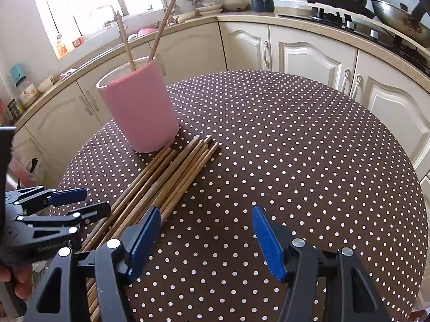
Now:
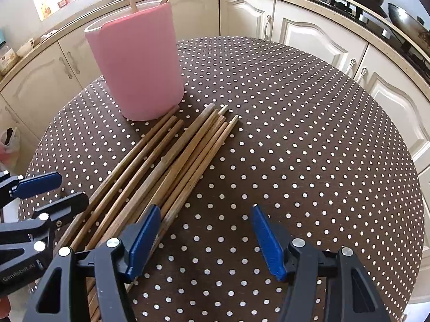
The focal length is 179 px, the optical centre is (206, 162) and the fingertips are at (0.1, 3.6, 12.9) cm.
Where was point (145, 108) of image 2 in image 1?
[148, 143]
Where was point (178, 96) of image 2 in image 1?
[173, 131]
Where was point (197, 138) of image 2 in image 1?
[186, 163]
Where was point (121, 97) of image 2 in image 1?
[130, 135]
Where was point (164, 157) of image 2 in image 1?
[159, 177]
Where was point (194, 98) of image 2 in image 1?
[186, 132]
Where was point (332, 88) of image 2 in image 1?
[319, 106]
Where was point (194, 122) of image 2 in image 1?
[183, 151]
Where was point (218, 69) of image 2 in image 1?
[208, 105]
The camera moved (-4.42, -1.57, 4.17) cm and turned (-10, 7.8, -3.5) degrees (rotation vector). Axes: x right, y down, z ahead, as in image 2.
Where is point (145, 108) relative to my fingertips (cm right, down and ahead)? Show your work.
In image 1: (148, 143)
Lens distortion: small
Without the rotation = (148, 143) rotated by (10, -7.8, 3.5) degrees = (119, 104)
Shift in x = 119 - 145 = -26 px
Pixels from centre = 119 - 206 = -87 px
Depth = (focal length * move right - pixels from centre * move ahead) / shift = (179 * (-4.42) - (-87) * 4.17) / (-26) = (-791.18 - (-362.79)) / (-26) = -428.39 / (-26) = 16.5 cm
Right of the camera: about -6.1 cm
Down from the camera: about -5.3 cm
Offset = (right, down, depth) - fingertips = (-6.1, -5.3, 16.5) - (0.1, 3.6, 12.9) = (-6.2, -8.9, 3.6) cm
If I closed now, would that point be between the fingertips? no
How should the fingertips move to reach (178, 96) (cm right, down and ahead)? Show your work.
In image 1: (173, 131)
Lens distortion: small
Without the rotation = (173, 131) rotated by (10, -7.8, 3.5) degrees = (148, 93)
Shift in x = 148 - 178 = -30 px
Pixels from centre = 148 - 206 = -58 px
Depth = (focal length * move right - pixels from centre * move ahead) / shift = (179 * (-4.42) - (-58) * 4.17) / (-30) = (-791.18 - (-241.86)) / (-30) = -549.32 / (-30) = 18.3 cm
Right of the camera: about -3.0 cm
Down from the camera: about -7.2 cm
Offset = (right, down, depth) - fingertips = (-3.0, -7.2, 18.3) - (0.1, 3.6, 12.9) = (-3.1, -10.8, 5.4) cm
If I closed now, would that point be between the fingertips? no
